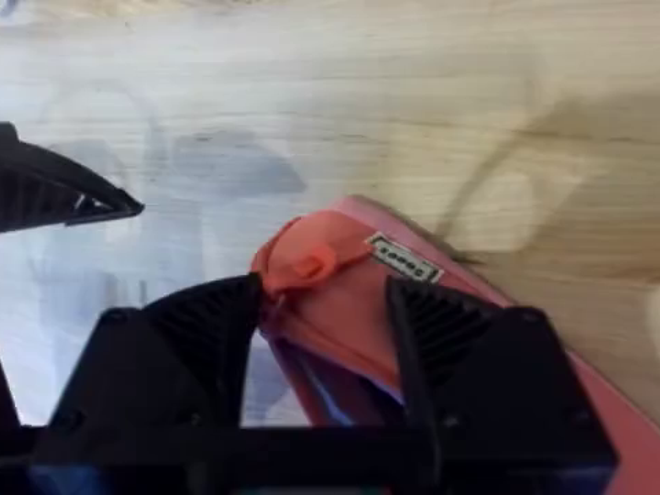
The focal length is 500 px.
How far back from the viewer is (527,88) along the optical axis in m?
0.24

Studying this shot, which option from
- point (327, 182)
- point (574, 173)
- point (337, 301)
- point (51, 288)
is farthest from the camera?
point (51, 288)

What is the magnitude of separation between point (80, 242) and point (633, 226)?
1.177ft

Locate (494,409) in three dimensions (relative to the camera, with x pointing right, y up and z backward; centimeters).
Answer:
(3.5, -3.5, -11.0)

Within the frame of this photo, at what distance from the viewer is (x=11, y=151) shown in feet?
0.56

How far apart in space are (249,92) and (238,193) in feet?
0.20

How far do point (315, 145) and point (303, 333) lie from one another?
0.13 metres

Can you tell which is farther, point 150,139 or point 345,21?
point 150,139

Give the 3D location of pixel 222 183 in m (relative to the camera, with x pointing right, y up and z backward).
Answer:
(-0.069, 0.041, -0.319)

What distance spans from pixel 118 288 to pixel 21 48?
8.24 inches

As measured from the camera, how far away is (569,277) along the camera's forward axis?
240mm

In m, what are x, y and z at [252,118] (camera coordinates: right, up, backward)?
(-0.048, 0.079, -0.306)

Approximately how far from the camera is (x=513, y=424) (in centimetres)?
10.6

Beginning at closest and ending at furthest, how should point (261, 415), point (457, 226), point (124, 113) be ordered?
point (457, 226)
point (261, 415)
point (124, 113)

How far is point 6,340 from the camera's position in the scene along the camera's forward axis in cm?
42.6

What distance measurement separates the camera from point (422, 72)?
26.1 centimetres

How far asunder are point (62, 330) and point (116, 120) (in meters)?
0.17

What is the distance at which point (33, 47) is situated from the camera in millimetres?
384

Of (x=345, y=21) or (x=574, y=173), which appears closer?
(x=574, y=173)

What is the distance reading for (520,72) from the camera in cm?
24.2

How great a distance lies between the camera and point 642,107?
223 mm

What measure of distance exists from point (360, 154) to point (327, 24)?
0.08 meters

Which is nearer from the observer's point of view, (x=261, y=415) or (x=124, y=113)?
(x=261, y=415)
